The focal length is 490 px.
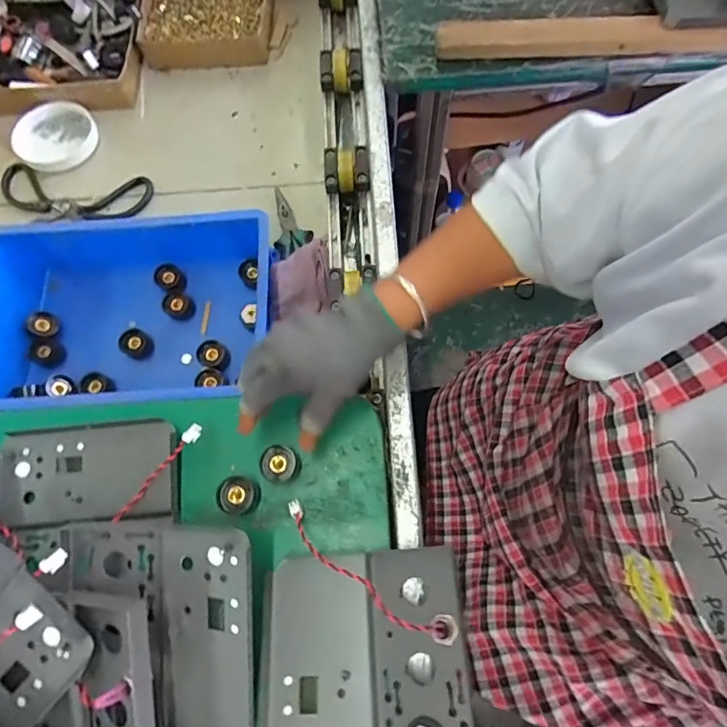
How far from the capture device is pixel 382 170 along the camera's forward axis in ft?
1.692

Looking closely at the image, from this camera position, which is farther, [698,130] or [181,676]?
[181,676]

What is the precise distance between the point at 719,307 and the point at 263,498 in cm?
34.5

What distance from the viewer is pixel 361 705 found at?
0.360m

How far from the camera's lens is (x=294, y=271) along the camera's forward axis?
537mm

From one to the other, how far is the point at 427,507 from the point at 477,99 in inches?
20.72

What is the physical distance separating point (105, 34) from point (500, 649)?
90.1 cm

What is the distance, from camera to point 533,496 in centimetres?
44.3

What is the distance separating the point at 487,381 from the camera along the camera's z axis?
57.8cm

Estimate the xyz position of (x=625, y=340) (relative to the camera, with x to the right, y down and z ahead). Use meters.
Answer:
(0.149, -0.014, 0.276)

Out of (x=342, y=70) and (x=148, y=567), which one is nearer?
(x=148, y=567)

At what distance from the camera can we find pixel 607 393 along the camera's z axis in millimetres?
291

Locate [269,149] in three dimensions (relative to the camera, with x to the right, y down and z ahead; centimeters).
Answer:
(-12.2, -27.8, 62.4)

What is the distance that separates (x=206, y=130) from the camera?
64.5 centimetres

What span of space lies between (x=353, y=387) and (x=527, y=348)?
0.895 feet

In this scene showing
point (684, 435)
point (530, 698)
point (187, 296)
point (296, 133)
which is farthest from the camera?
point (296, 133)

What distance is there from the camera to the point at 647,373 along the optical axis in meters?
0.259

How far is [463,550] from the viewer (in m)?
0.594

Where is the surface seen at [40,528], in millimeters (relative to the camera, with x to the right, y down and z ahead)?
(-273, 139, 417)

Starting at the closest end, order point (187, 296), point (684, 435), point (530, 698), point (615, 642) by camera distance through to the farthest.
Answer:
point (684, 435)
point (615, 642)
point (530, 698)
point (187, 296)

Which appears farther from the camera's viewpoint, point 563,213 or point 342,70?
point 342,70

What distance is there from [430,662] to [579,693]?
0.193 meters

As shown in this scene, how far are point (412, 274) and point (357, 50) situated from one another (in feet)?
1.269
